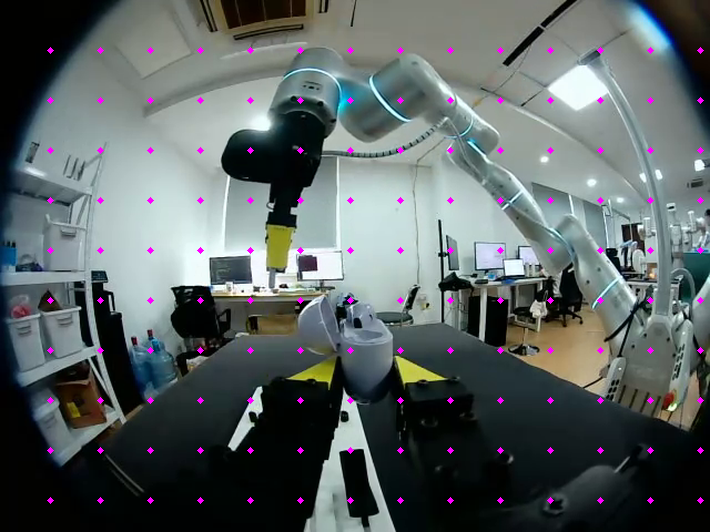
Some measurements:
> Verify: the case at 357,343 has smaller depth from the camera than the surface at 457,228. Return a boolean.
True
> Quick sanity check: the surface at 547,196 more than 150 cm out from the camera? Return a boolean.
True
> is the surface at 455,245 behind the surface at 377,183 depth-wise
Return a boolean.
False
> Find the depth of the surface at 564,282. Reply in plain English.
The z-distance from the camera to the surface at 564,282 is 228 cm.
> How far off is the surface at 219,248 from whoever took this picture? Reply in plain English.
In this image, the depth of the surface at 219,248 is roughly 266 cm.
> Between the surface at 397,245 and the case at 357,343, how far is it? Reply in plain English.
The Euclidean distance from the case at 357,343 to the surface at 397,245 measures 292 cm.
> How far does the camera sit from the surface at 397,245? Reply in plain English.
In camera coordinates, the surface at 397,245 has a depth of 297 cm.
